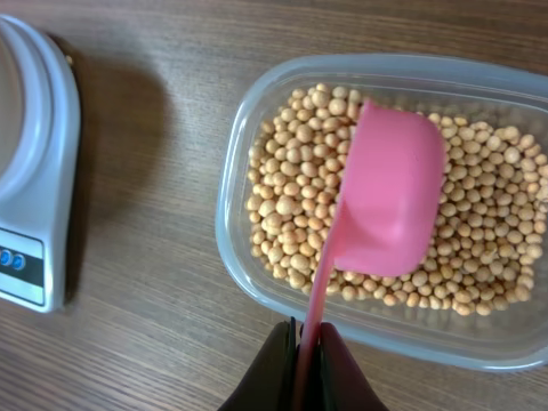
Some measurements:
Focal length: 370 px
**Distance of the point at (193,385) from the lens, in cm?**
27.1 cm, roughly.

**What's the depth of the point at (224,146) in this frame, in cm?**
I'd estimate 25.6 cm.

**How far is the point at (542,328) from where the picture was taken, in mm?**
It's about 134 mm away.

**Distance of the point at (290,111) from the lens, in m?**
Maybe 0.169 m.

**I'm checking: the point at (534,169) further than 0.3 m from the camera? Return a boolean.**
false

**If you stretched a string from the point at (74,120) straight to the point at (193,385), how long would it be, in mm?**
It's about 214 mm.

